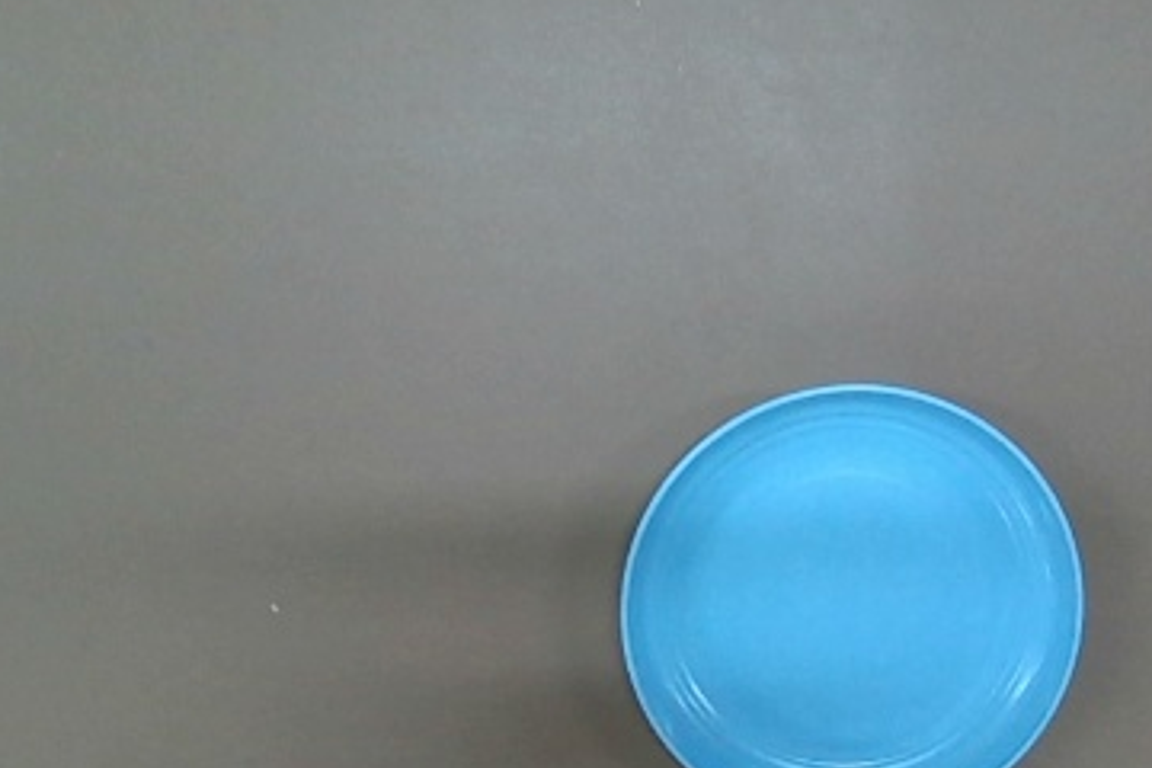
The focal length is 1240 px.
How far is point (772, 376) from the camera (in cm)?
53.5
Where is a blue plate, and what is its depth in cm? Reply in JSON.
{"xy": [852, 590], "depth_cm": 54.3}
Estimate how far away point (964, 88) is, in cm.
51.8
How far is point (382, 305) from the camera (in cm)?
52.5
